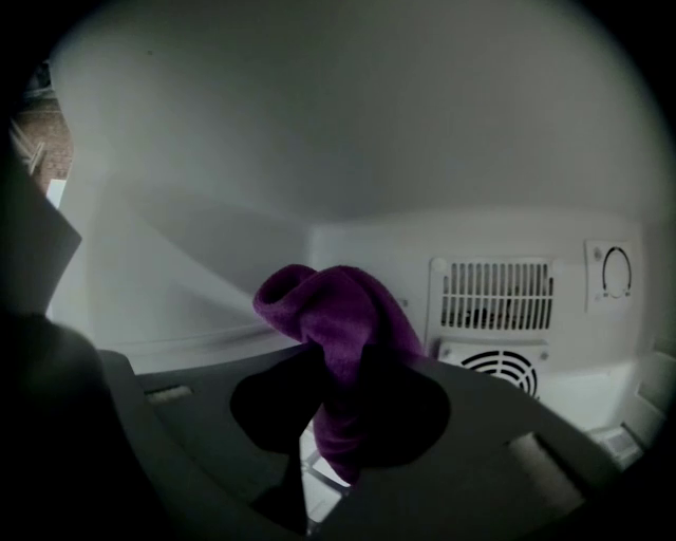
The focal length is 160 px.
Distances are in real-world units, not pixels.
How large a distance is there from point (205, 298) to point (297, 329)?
0.08 meters

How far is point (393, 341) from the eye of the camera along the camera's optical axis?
3.47 inches

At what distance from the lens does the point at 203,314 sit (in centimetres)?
9.6

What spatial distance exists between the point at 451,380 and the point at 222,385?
0.09 metres

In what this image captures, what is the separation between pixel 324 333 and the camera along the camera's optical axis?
8.7 centimetres

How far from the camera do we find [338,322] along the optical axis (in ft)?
0.28

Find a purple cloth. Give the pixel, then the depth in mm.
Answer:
(343,322), 86 mm

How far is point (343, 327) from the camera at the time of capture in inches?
3.37

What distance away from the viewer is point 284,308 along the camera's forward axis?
0.290ft

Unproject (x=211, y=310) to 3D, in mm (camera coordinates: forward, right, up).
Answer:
(102, -101, -33)

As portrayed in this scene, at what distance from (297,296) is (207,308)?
0.08 m

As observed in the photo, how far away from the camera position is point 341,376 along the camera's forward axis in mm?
84

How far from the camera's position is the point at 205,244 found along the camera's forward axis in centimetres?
9.3

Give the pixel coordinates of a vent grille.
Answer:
(498, 296)

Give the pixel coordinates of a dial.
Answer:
(616,269)

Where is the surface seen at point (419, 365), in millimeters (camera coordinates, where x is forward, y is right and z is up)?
(63, 37, -45)
